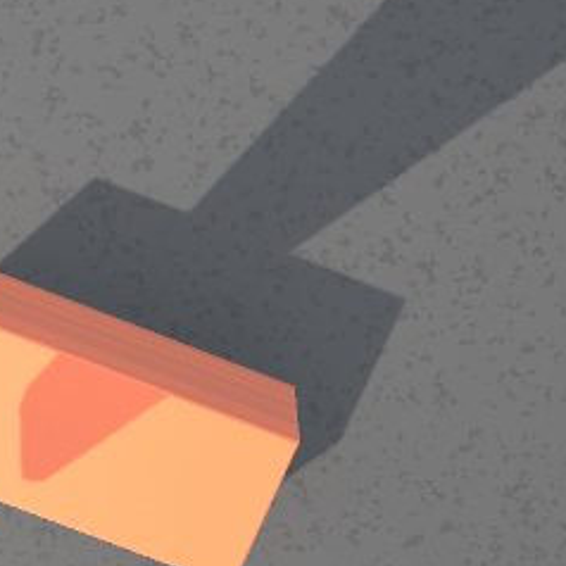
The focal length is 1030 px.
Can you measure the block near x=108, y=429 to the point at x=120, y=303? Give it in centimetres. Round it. 2
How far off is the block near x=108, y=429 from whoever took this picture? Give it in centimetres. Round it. 13
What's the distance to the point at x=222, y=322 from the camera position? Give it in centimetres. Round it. 15
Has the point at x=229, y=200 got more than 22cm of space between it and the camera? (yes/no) No.
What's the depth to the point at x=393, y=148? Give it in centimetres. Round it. 14
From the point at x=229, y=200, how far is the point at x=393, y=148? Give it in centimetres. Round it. 2
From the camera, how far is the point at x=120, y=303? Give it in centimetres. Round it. 14
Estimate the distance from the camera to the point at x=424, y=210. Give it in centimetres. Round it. 14
